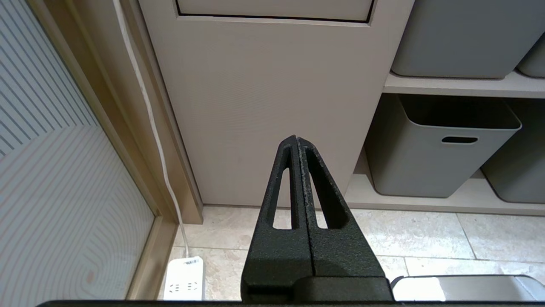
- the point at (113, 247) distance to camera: 57 centimetres
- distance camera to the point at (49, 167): 39 centimetres
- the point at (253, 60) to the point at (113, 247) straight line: 47 centimetres
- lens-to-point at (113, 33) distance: 41 centimetres
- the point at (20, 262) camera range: 36 centimetres
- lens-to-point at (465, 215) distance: 84 centimetres
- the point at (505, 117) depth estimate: 66 centimetres
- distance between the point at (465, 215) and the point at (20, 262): 104 centimetres
